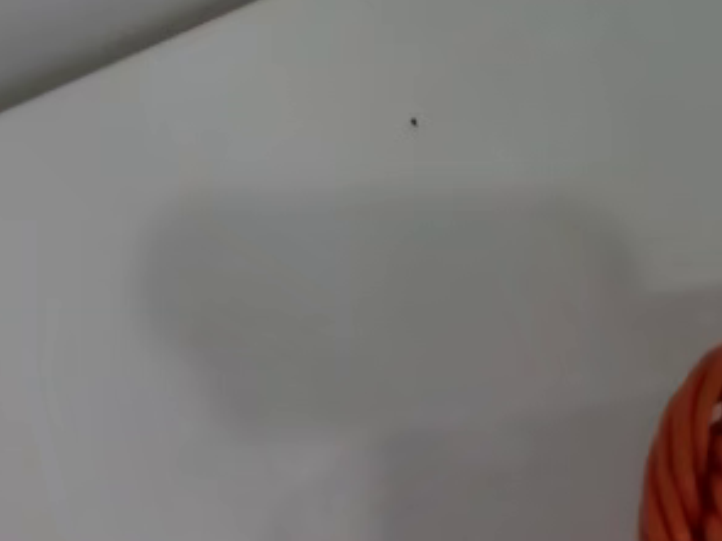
point (341, 436) depth from viewpoint ... 12.5 inches.
viewer distance to point (79, 52) ... 14.8 inches.
distance camera to point (478, 529) ... 12.0 inches.
dist point (42, 104) to point (341, 436) ... 4.4 inches.
point (659, 321) depth ... 12.5 inches.
point (304, 529) depth from viewpoint ... 12.3 inches.
depth at point (13, 503) ... 12.7 inches.
